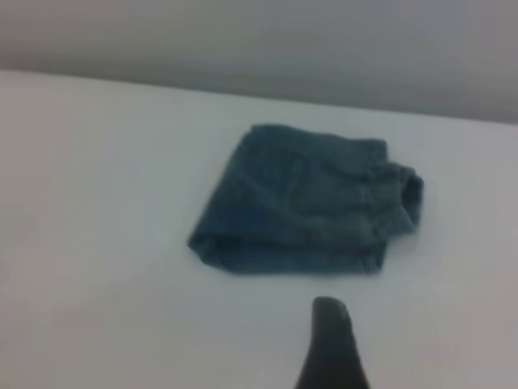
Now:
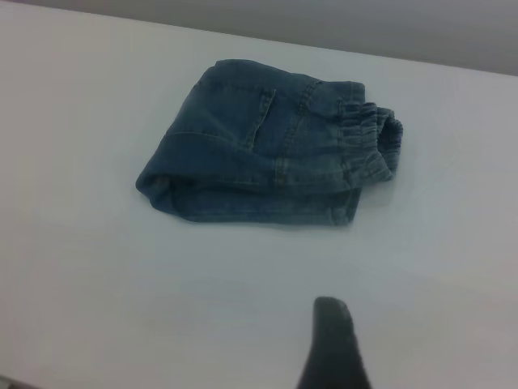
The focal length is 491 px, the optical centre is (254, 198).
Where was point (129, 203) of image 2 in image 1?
[182, 260]
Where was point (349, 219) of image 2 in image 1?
[378, 268]
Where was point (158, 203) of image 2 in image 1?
[207, 258]
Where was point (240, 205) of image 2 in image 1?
[281, 260]
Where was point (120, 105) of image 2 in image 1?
[169, 170]
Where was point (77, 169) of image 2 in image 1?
[136, 230]
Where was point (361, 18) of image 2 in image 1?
[381, 79]
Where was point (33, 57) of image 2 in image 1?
[90, 128]
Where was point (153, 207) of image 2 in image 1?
[203, 262]
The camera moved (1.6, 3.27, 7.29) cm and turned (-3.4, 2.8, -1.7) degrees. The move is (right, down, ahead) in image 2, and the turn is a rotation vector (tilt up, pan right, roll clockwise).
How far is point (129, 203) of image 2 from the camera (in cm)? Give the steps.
Match in image 1: (182, 260)
Lens distortion: small
Without the rotation = (182, 260) rotated by (3.4, -2.8, 1.7) degrees = (156, 228)
Shift in x = 156 - 129 = 27 px
Pixels from centre = 156 - 254 = -98 px
Depth = (focal length * move right - pixels from centre * move ahead) / shift = (491 * 1.6 - (-98) * 7.29) / 27 = (785.6 - (-714.42)) / 27 = 1500.02 / 27 = 55.6 cm
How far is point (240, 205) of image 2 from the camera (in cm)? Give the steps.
Match in image 1: (281, 260)
Lens distortion: small
Without the rotation = (281, 260) rotated by (3.4, -2.8, 1.7) degrees = (255, 231)
Shift in y = 231 - 205 = 26 px
Pixels from centre = 231 - 198 = 33 px
Depth = (focal length * move down - pixels from centre * move ahead) / shift = (491 * 3.27 - 33 * 7.29) / 26 = (1605.57 - 240.57) / 26 = 1365 / 26 = 52.5 cm
